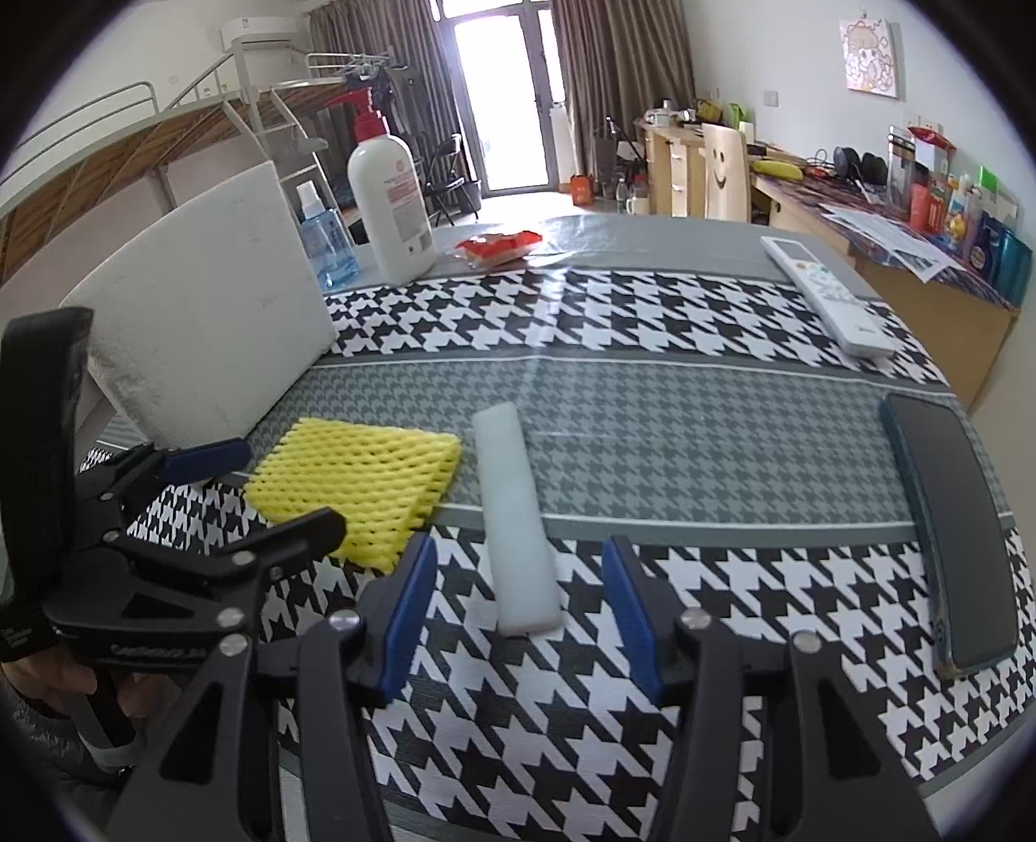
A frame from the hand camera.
1. Reading the photo right to left like a line of Arabic text, do you come to the blue bottle seen at (325, 241) before or after the photo's centre?
After.
2. Which way should the wrist camera pan, left or right, to push the blue bottle seen at (325, 241) out of the image soonest?
Right.
3. Would cropping away the right half of the photo leave the part of the foam box seen at (210, 314) in it?
Yes.
